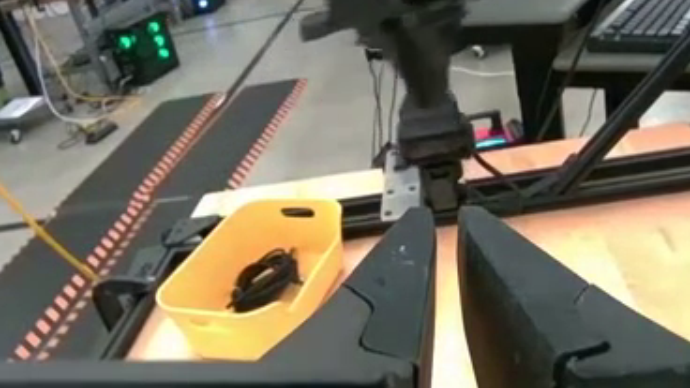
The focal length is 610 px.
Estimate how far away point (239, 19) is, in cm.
572.9
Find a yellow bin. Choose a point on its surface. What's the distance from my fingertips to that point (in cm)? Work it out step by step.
Where the fingertips would meet: at (443, 242), depth ≈ 11.0 cm
Yellow bin: at (272, 223), depth ≈ 74.5 cm
Forward = object depth − fingertip depth = 74.5 − 11.0 = 63.5 cm
Right of the fingertips ≈ -15.0 cm
Down from the fingertips ≈ 8.8 cm
Total distance = √(forward² + right² + down²) = √(63.5² + (-15.0)² + 8.8²) = 65.8 cm
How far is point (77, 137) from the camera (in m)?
3.792
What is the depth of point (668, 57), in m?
0.662
